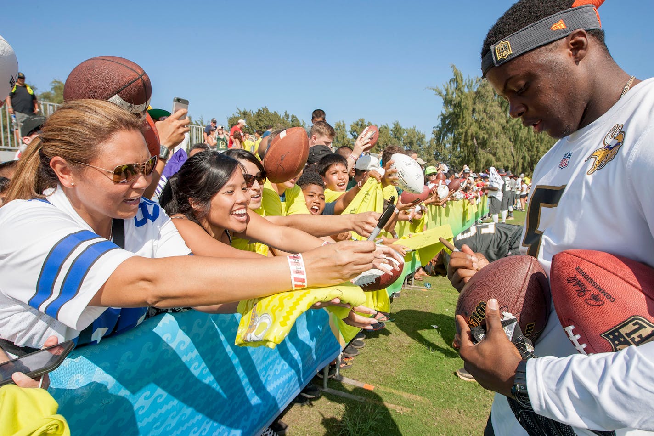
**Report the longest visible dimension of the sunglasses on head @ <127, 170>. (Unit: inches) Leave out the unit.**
6.7

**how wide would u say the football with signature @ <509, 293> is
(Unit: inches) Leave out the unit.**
6.5

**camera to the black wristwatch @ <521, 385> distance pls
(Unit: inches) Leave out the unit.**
29.3

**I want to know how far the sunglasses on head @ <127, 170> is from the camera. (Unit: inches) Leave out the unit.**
37.5

